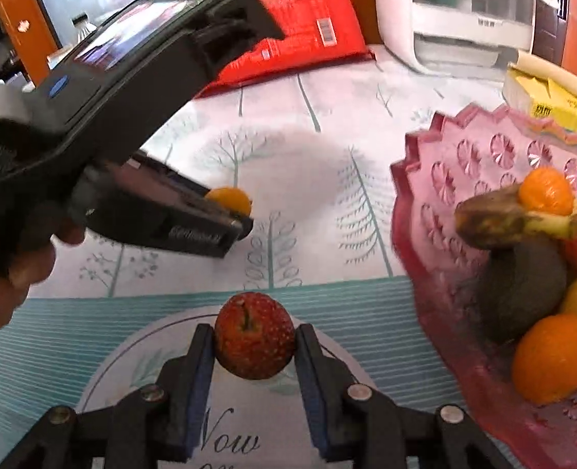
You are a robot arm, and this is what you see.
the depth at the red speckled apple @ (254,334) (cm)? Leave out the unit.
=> 10.3
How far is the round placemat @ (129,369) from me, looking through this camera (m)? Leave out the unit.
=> 0.173
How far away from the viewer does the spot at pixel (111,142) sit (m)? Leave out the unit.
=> 0.084
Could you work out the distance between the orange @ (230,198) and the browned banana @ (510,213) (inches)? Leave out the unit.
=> 6.7
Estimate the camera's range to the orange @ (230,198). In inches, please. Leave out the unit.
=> 8.3
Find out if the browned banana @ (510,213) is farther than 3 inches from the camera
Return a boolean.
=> true
